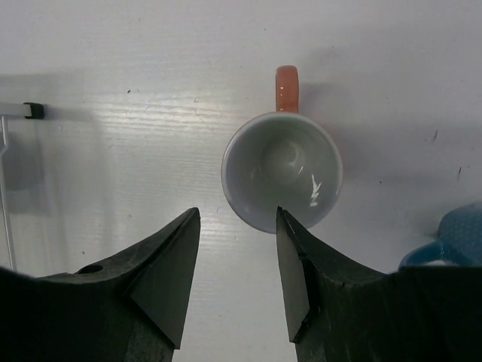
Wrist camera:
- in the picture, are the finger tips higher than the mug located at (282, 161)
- no
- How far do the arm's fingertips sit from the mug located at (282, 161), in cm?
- about 11.0 cm
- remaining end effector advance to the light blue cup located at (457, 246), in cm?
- about 1.2 cm
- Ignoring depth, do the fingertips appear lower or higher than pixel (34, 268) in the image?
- higher
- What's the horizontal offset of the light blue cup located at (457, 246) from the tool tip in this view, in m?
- 0.148 m to the right
